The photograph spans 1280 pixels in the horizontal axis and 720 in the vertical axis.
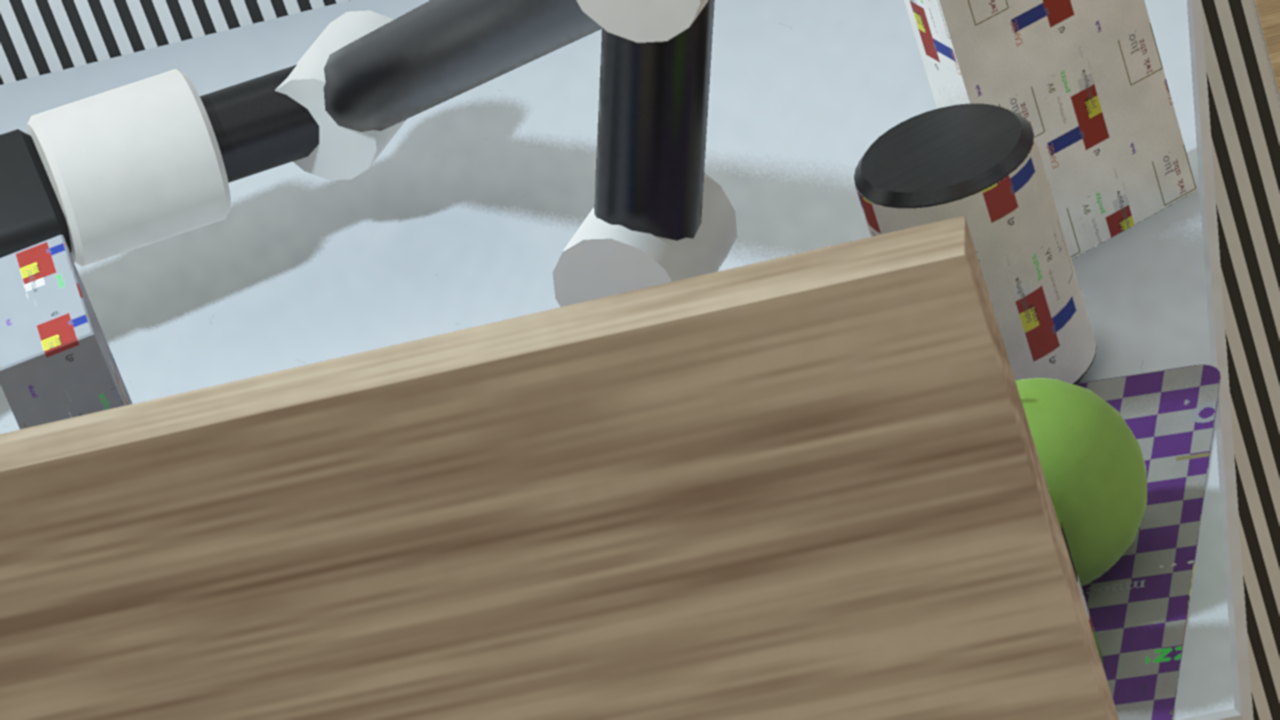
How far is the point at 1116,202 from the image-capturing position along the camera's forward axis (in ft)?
6.73

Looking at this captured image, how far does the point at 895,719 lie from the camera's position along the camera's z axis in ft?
4.32

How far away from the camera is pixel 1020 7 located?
6.545 feet

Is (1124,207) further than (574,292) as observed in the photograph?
Yes

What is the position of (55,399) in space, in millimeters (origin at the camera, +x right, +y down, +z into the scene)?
(-229, 15, 1910)

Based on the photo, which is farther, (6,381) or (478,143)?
(478,143)

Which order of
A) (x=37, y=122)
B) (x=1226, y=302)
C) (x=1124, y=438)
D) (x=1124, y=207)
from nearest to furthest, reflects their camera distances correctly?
(x=1124, y=438) → (x=1124, y=207) → (x=37, y=122) → (x=1226, y=302)

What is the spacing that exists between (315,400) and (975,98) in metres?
0.77

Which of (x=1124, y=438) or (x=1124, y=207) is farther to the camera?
(x=1124, y=207)

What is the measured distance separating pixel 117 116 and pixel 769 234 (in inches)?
11.82

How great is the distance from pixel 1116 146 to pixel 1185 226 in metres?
0.04

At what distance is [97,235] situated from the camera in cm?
218.8

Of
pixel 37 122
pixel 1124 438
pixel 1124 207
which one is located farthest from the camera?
pixel 37 122

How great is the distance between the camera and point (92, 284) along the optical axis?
2.30 meters

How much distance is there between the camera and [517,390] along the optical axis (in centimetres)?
126.8

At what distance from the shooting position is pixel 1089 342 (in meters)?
1.97

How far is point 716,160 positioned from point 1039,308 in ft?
1.05

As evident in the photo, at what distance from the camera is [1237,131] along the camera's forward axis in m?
2.49

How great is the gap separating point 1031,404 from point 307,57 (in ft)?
1.75

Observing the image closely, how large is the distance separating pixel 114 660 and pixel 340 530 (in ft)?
0.26

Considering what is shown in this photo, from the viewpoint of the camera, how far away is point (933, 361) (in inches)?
49.42

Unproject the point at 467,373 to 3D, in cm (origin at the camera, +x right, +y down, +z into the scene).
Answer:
(-4.5, 0.4, 126.6)

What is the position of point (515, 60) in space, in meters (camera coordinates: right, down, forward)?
(-0.051, -0.123, 2.000)
